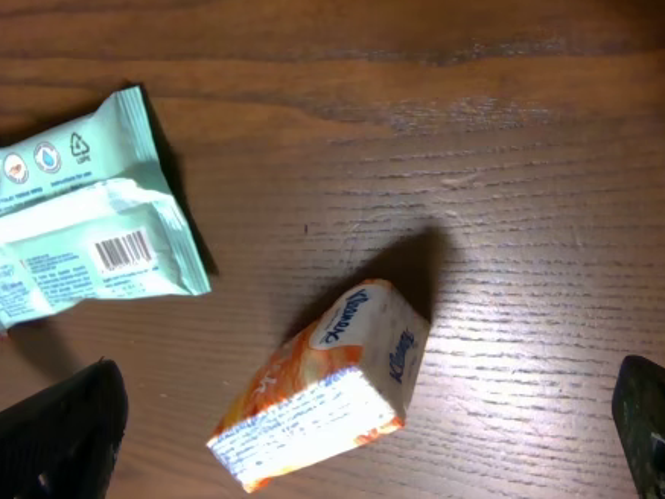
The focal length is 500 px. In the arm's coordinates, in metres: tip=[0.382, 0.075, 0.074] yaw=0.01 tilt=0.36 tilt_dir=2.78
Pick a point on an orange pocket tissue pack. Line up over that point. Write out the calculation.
Orange pocket tissue pack: at (323, 400)
Spot straight below the gripper: (444, 255)
Gap right in the image ≈ -0.024 m
Gap up in the image ≈ -0.030 m
Image right, in the arm's axes = (cos(yaw), sin(yaw)) = (cos(0.01), sin(0.01)) = (1.000, 0.010)
Image up, in the arm's axes = (-sin(yaw), cos(yaw)) = (-0.010, 1.000)
Move = gap right · image right + gap up · image up = -0.024 · (1.000, 0.010) + (-0.030) · (-0.010, 1.000) = (-0.024, -0.030) m
New position = tip + move = (0.382, 0.075) + (-0.024, -0.030) = (0.358, 0.045) m
Length of the move = √((-0.024)² + (-0.030)²) = 0.038 m
Already lined up (within 0.02 m)? 0.038 ≥ 0.02, so no
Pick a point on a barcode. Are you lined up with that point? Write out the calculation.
Barcode: at (124, 250)
Spot straight below the gripper: (444, 255)
Gap right in the image ≈ -0.128 m
Gap up in the image ≈ -0.009 m
Image right, in the arm's axes = (cos(yaw), sin(yaw)) = (cos(0.01), sin(0.01)) = (1.000, 0.010)
Image up, in the arm's axes = (-sin(yaw), cos(yaw)) = (-0.010, 1.000)
Move = gap right · image right + gap up · image up = -0.128 · (1.000, 0.010) + (-0.009) · (-0.010, 1.000) = (-0.128, -0.010) m
New position = tip + move = (0.382, 0.075) + (-0.128, -0.010) = (0.254, 0.065) m
Length of the move = √((-0.128)² + (-0.010)²) = 0.128 m
Lined up (within 0.02 m)? 0.128 ≥ 0.02, so no
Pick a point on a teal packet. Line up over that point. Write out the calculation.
Teal packet: at (69, 233)
Spot straight below the gripper: (444, 255)
Gap right in the image ≈ -0.154 m
Gap up in the image ≈ -0.003 m
Image right, in the arm's axes = (cos(yaw), sin(yaw)) = (cos(0.01), sin(0.01)) = (1.000, 0.010)
Image up, in the arm's axes = (-sin(yaw), cos(yaw)) = (-0.010, 1.000)
Move = gap right · image right + gap up · image up = -0.154 · (1.000, 0.010) + (-0.003) · (-0.010, 1.000) = (-0.154, -0.005) m
New position = tip + move = (0.382, 0.075) + (-0.154, -0.005) = (0.228, 0.070) m
Length of the move = √((-0.154)² + (-0.005)²) = 0.154 m
Already lined up (within 0.02 m)? 0.154 ≥ 0.02, so no
